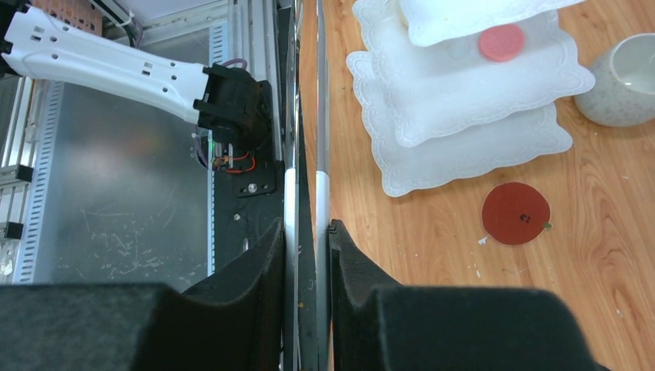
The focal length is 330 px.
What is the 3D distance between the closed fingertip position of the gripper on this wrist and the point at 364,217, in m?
0.331

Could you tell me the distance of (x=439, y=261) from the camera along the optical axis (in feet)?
1.425

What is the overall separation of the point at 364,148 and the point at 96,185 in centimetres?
48.7

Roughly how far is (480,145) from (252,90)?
0.313 m

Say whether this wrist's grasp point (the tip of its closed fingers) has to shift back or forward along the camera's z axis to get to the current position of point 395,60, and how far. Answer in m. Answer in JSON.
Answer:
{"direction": "forward", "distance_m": 0.230}

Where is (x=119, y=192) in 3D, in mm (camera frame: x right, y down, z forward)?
(-361, 16, 581)

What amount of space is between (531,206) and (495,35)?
0.220 meters

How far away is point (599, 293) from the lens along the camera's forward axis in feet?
1.264

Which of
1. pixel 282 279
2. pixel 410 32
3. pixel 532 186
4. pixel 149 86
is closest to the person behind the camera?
pixel 282 279

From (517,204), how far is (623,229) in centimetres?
11.7

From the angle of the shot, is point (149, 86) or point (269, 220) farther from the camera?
point (269, 220)

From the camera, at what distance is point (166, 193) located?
557mm

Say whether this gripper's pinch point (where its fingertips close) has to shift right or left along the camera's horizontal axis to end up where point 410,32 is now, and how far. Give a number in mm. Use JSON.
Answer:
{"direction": "right", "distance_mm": 68}

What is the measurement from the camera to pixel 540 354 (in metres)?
0.030

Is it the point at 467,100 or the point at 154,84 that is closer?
the point at 467,100

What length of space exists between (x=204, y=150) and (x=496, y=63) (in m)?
0.447

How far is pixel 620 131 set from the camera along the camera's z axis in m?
0.428

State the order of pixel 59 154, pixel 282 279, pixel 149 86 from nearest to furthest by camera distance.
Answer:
pixel 282 279 < pixel 149 86 < pixel 59 154

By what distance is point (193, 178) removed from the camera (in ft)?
1.815

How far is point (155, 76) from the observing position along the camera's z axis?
382 millimetres

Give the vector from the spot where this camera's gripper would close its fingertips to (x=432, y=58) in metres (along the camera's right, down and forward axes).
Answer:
(0.128, -0.161, 0.226)

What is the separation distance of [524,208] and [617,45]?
0.209 meters

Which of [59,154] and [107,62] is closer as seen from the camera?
[107,62]

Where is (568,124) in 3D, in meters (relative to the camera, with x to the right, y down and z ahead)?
(0.330, -0.080, 0.445)

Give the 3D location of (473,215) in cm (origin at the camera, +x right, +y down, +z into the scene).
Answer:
(19.8, 4.2, 44.1)

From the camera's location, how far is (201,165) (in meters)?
0.557

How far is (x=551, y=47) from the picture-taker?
336 mm
